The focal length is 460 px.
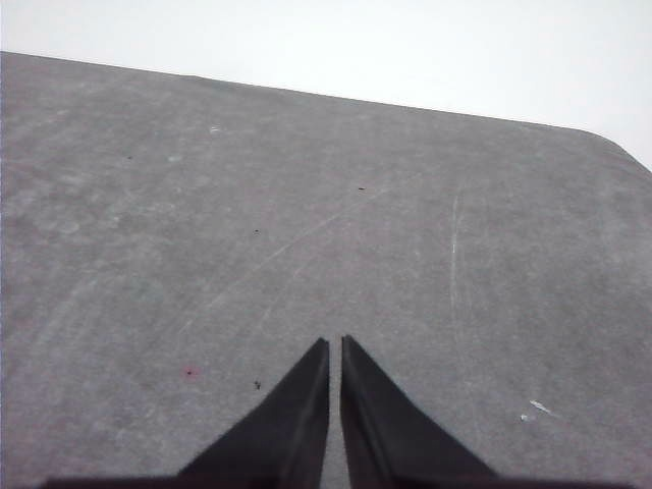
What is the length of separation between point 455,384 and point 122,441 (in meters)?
0.175

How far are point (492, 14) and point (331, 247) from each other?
0.456 meters

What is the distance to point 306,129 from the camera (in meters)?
0.567

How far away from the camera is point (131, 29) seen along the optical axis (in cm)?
65.3

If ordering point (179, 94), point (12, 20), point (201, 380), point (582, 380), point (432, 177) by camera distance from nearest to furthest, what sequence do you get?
point (201, 380), point (582, 380), point (432, 177), point (179, 94), point (12, 20)

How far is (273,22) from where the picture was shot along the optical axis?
64.0 cm

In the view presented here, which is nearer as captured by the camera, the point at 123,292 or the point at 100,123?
the point at 123,292

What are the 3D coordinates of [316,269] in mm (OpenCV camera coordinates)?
(-14, 19, 336)

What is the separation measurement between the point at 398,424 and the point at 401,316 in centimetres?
22.9

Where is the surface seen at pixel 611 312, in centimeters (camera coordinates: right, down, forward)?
(20.2, 5.1, 33.8)

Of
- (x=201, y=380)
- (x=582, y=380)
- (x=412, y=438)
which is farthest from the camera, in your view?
(x=582, y=380)

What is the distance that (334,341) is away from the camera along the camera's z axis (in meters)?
0.280

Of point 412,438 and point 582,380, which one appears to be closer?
point 412,438

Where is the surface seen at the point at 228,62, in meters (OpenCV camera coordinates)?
(-0.154, -0.262, 0.672)

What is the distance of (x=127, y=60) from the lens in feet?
2.220

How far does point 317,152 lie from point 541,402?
345 millimetres

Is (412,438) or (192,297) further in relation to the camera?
(192,297)

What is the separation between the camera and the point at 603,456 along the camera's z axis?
0.777ft

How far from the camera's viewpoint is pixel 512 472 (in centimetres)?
22.4

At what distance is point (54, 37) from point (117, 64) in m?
0.093

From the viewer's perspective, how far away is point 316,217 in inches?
15.63

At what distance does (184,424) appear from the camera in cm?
22.3

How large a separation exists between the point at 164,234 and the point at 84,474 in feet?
0.605
